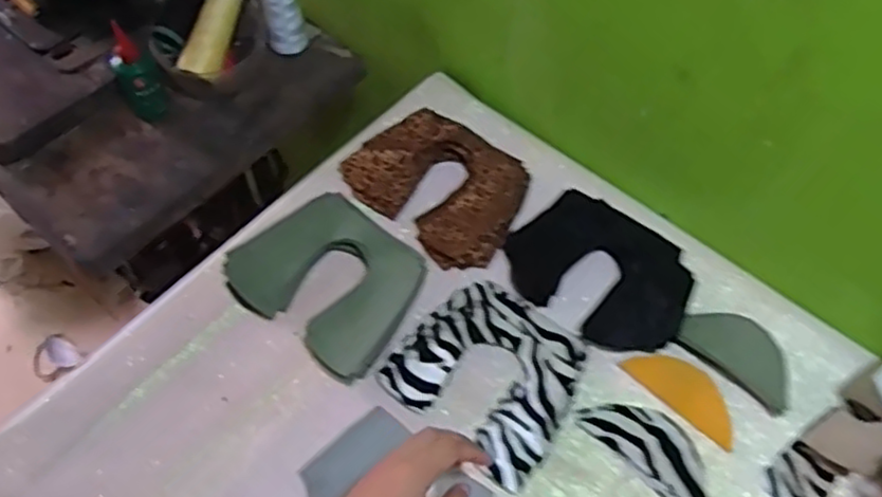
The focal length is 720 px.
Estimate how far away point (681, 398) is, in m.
0.635
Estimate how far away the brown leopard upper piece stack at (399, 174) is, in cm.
72.8
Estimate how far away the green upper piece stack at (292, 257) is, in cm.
65.8
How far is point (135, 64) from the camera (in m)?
0.746
